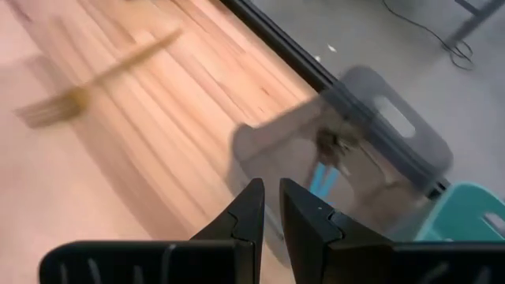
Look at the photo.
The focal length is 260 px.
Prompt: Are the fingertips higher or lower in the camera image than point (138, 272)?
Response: Higher.

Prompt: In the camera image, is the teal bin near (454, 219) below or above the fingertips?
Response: Below.

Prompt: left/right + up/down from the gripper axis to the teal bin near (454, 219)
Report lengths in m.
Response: 0.207 metres right and 0.115 metres down.

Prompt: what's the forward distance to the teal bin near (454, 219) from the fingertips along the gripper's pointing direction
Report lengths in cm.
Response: 12.9 centimetres.

